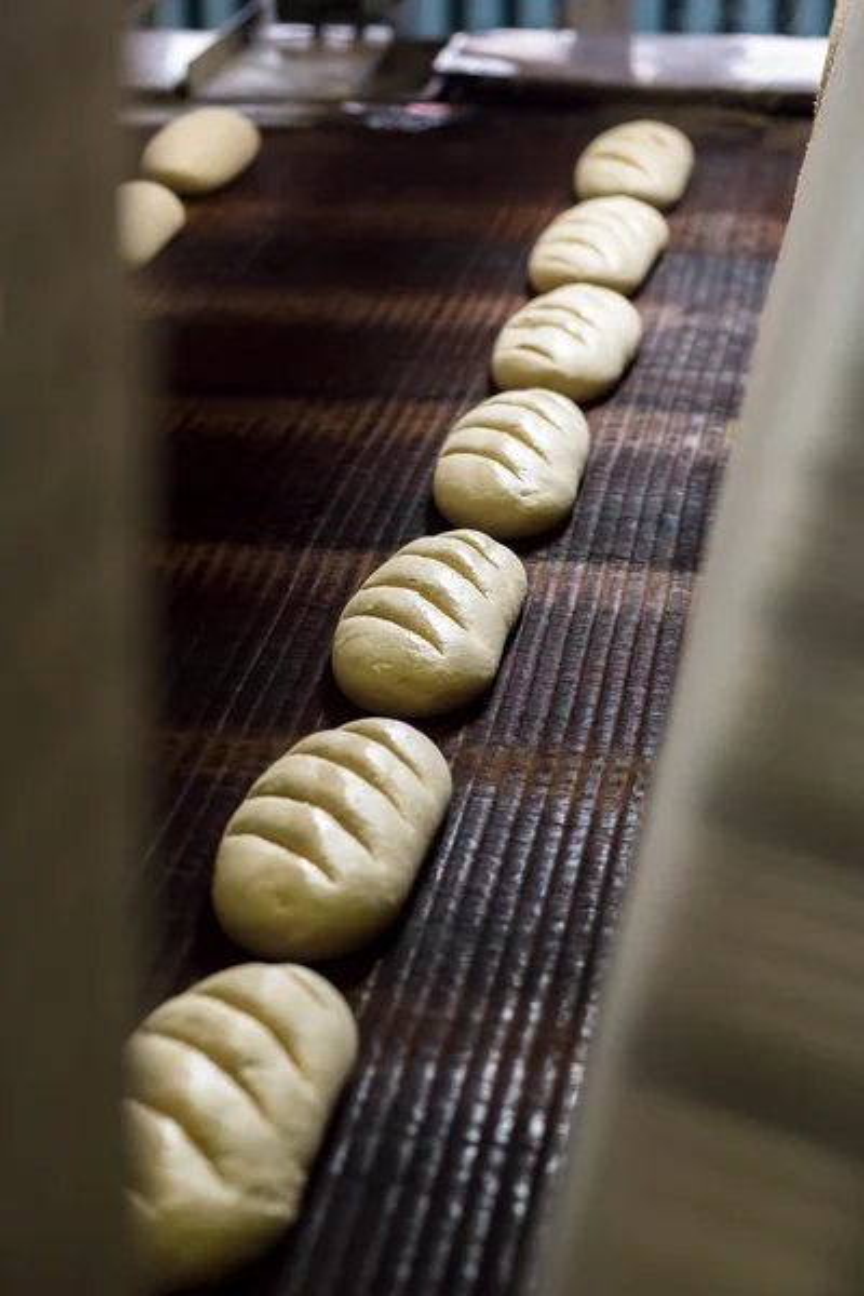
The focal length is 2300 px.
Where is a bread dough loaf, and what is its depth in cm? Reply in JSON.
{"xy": [232, 1115], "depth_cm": 128.6}
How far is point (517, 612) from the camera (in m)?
1.73
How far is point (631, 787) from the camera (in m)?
1.57
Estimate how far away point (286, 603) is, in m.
1.78
